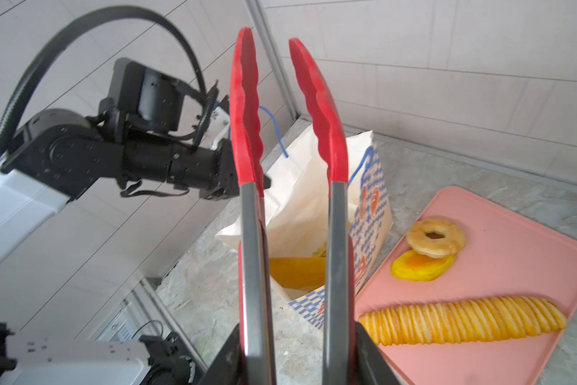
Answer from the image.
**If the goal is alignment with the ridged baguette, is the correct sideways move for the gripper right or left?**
Right.

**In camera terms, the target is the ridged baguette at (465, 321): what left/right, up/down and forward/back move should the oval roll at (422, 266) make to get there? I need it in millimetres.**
46 mm to the right, 72 mm down, 54 mm back.

